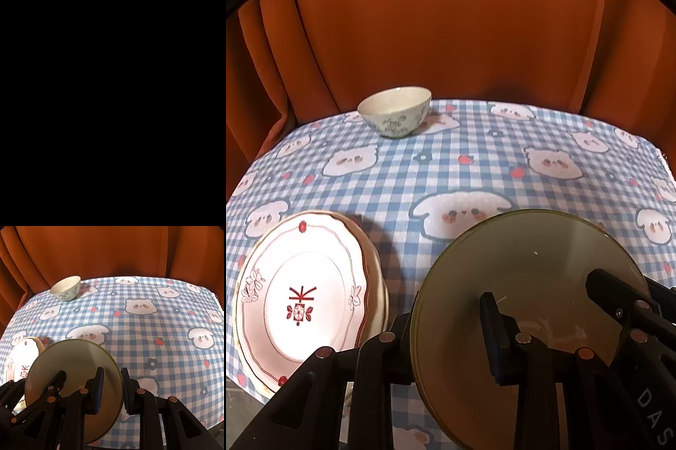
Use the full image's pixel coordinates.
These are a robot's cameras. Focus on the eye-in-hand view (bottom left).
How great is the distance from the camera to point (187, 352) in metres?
0.219

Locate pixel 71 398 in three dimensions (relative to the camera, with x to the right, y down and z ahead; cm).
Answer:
(-3.0, 4.4, 6.5)

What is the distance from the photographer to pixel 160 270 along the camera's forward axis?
0.370 metres

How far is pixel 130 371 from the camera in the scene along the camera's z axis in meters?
0.214

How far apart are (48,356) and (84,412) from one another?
101 millimetres

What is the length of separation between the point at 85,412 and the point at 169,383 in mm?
195

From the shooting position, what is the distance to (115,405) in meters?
0.094

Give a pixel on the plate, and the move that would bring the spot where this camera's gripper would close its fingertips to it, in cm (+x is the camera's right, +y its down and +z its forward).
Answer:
[71,364], offset (-5.9, -0.7, 1.4)

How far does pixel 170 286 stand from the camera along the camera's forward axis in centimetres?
38.0

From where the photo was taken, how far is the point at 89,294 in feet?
1.271

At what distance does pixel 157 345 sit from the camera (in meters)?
0.240

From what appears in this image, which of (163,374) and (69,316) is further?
(69,316)

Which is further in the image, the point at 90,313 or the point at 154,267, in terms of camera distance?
the point at 154,267

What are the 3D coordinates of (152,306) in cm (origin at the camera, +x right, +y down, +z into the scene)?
(13.0, -10.5, 31.7)

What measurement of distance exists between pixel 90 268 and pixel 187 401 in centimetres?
58.3

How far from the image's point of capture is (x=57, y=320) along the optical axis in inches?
12.85

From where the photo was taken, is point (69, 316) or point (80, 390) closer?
point (80, 390)

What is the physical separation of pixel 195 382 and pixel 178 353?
87 millimetres
